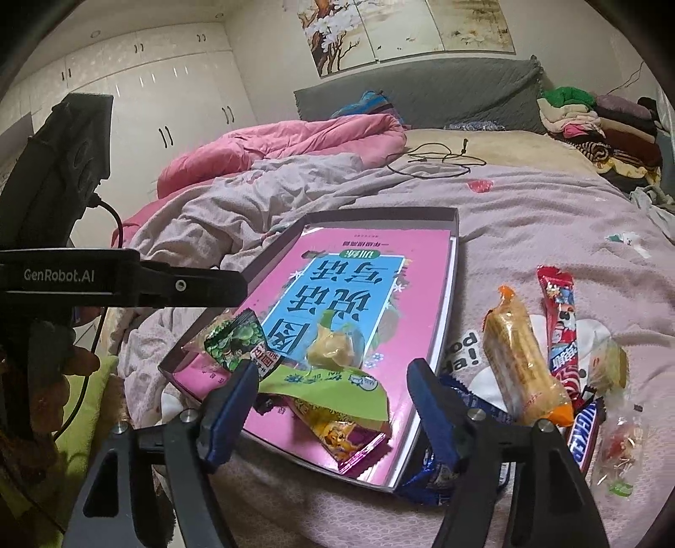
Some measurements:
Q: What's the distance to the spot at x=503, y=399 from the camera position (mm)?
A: Around 136mm
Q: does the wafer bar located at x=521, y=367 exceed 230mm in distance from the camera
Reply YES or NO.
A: NO
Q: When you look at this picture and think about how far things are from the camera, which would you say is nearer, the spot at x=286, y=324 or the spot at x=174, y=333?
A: The spot at x=286, y=324
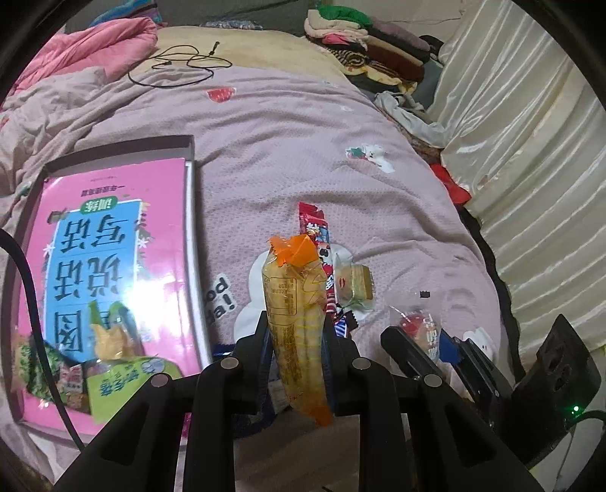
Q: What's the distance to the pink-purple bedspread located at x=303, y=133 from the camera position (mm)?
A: Around 336mm
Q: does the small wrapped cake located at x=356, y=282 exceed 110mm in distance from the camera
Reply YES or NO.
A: YES
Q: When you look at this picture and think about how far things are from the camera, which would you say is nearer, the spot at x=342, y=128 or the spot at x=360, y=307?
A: The spot at x=360, y=307
